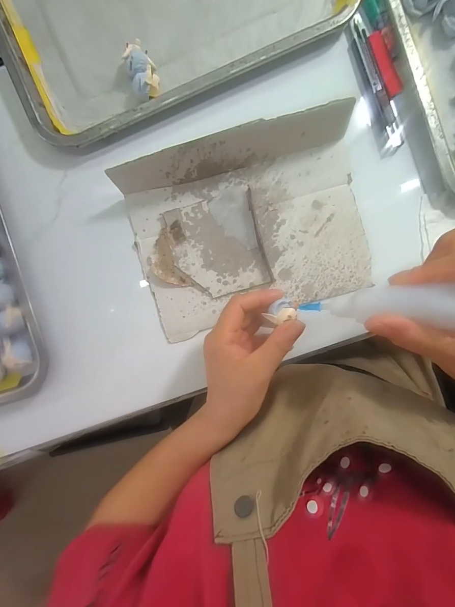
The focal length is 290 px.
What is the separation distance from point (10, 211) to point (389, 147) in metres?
0.400

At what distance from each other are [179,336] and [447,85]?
37.9 cm

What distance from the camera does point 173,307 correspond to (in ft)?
1.037

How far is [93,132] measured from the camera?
0.965 ft

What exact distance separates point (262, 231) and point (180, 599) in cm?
29.3

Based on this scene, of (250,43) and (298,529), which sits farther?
(250,43)

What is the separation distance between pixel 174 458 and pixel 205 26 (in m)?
0.438

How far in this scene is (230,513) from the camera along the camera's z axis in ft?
0.652

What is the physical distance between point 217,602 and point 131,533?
12.2 centimetres

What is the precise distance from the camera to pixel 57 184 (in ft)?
1.039

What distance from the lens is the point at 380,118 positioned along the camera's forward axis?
0.298 meters

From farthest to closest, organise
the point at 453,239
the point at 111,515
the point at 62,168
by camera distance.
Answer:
the point at 62,168 → the point at 111,515 → the point at 453,239

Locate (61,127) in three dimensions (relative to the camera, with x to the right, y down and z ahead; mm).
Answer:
(-175, -185, 306)

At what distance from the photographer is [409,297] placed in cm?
19.0

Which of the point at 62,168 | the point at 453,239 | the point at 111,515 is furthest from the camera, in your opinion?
the point at 62,168

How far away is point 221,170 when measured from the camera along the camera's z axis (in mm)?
300

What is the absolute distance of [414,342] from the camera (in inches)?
7.37

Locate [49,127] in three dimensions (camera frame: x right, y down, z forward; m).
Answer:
(-0.184, -0.181, 0.300)

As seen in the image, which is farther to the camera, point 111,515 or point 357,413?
point 111,515

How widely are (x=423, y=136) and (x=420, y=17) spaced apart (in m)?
0.114

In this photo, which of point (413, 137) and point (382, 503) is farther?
point (413, 137)

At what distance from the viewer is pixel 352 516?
0.195 m

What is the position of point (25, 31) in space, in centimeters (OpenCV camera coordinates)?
(-21.3, -28.7, 30.7)
